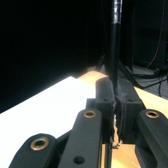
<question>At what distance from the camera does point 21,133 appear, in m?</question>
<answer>0.35 metres</answer>
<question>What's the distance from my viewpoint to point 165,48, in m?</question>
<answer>1.35 metres</answer>
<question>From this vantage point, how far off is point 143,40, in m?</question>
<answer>1.46 metres</answer>
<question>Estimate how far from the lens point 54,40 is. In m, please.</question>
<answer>0.83 metres</answer>
